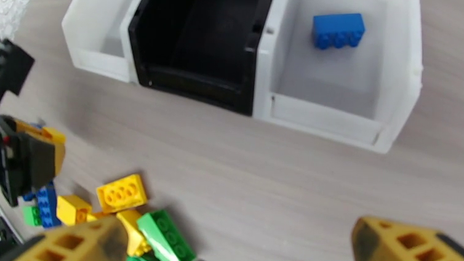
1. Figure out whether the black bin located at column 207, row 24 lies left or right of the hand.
Left.
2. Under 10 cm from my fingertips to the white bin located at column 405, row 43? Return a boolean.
False
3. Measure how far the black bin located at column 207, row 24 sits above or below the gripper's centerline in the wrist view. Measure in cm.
4.1 cm up.
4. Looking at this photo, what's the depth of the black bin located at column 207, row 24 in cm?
27.3 cm.
